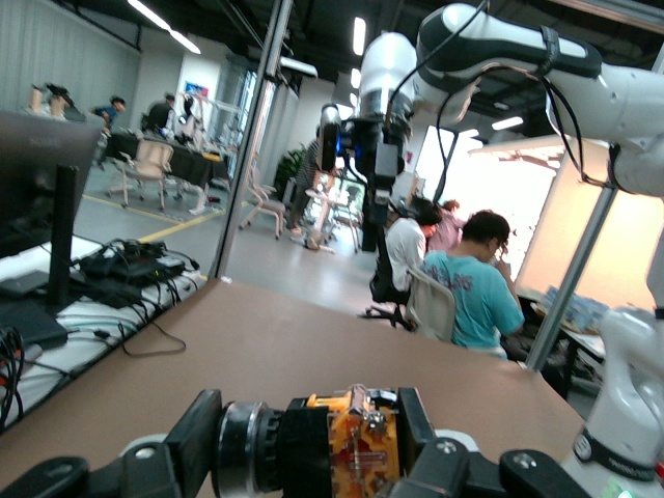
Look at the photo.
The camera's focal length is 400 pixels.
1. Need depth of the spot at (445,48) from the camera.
~50.7 cm.
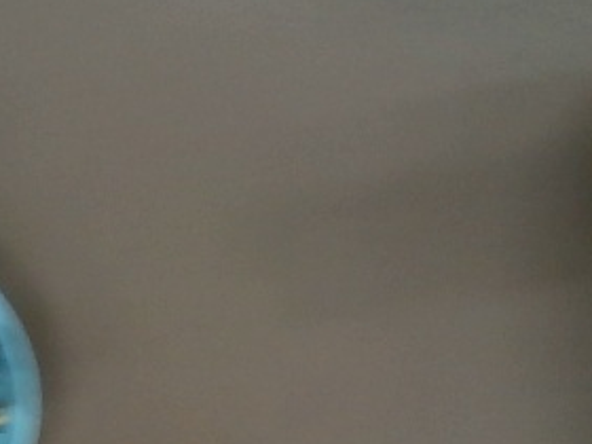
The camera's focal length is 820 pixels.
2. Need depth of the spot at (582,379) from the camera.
~44.4 cm.
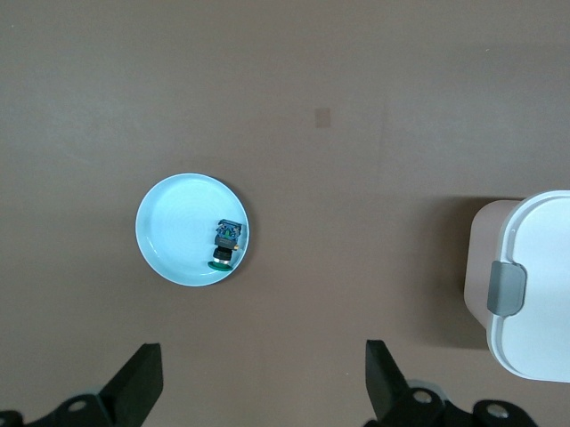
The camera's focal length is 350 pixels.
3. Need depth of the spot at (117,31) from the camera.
~53.1 cm.
